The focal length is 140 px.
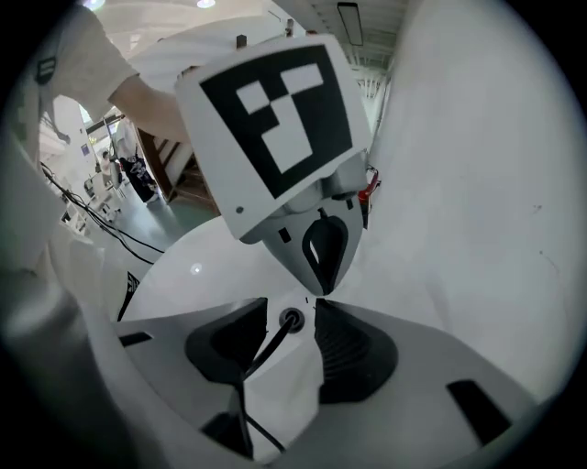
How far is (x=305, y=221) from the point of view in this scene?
11.8 cm

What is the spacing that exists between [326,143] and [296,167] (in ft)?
0.074

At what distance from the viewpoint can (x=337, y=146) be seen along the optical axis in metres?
0.072

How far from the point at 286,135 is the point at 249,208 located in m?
0.042

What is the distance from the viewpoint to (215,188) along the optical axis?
0.198ft

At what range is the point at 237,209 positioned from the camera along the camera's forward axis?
0.226ft

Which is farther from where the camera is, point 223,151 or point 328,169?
point 328,169

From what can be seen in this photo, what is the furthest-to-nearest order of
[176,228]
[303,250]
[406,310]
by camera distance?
[176,228], [406,310], [303,250]

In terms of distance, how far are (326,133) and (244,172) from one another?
0.050 meters

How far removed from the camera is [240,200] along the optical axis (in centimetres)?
6.7

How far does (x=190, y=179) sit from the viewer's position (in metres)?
1.718

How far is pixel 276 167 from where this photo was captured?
0.066 metres

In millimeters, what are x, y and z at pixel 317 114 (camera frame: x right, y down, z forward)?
(13, -63, 61)

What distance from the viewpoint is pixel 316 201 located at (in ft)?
0.351

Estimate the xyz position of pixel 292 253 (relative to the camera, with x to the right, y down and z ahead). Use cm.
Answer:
(-0.1, 1.8, 12.2)

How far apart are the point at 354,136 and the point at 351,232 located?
0.089m
